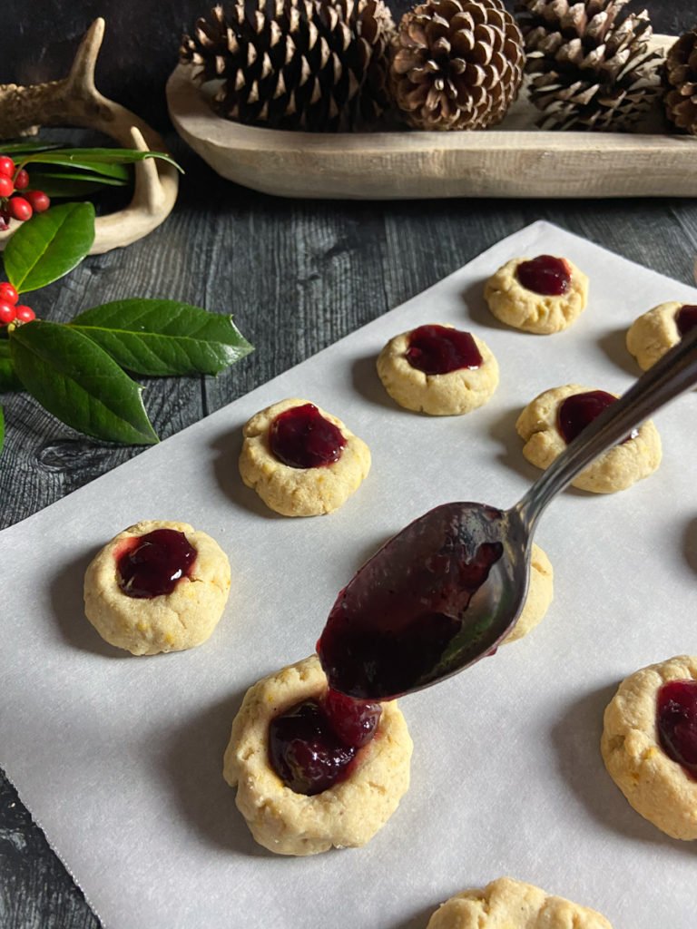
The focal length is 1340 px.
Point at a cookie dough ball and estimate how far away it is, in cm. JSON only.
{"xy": [329, 806], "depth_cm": 31.0}
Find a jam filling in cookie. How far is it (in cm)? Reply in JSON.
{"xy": [319, 740], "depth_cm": 31.8}
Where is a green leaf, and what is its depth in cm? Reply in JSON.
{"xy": [162, 337], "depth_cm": 40.8}
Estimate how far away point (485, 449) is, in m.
0.398
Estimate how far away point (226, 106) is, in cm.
47.0
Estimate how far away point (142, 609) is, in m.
0.341
